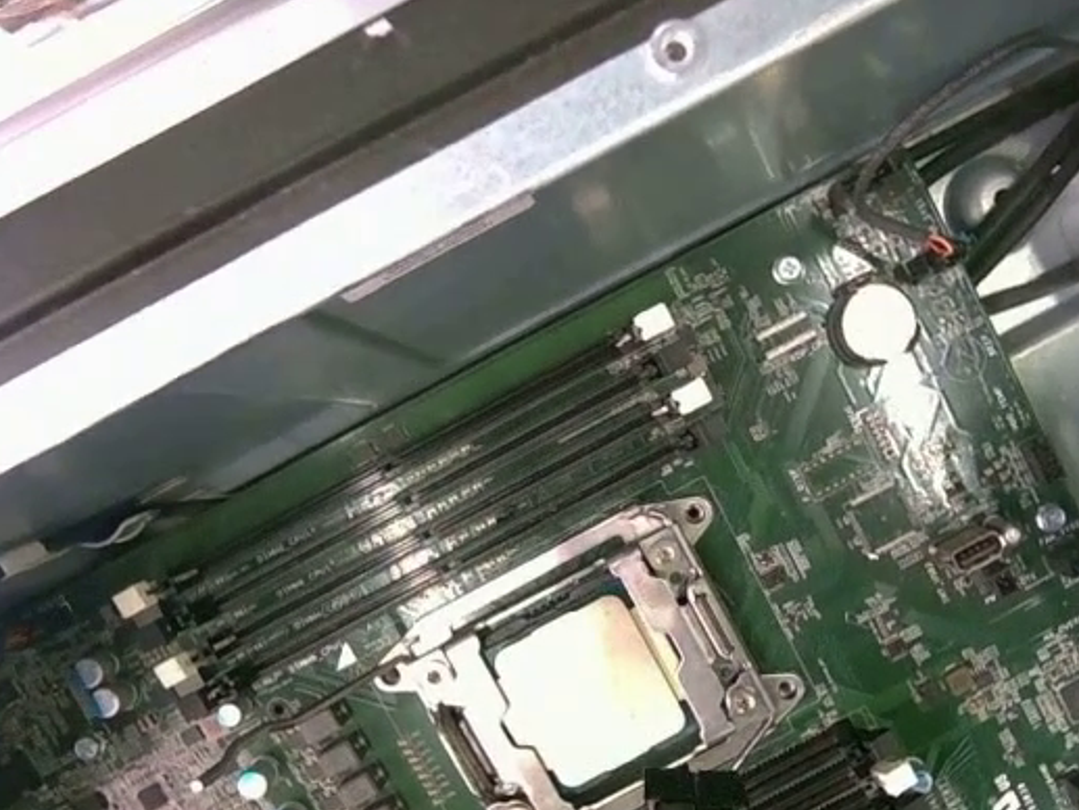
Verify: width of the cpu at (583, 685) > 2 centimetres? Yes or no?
Yes
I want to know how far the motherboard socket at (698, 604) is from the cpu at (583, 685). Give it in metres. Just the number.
0.038
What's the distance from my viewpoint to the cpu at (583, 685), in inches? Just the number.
8.8
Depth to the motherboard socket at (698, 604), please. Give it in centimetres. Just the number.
22.5
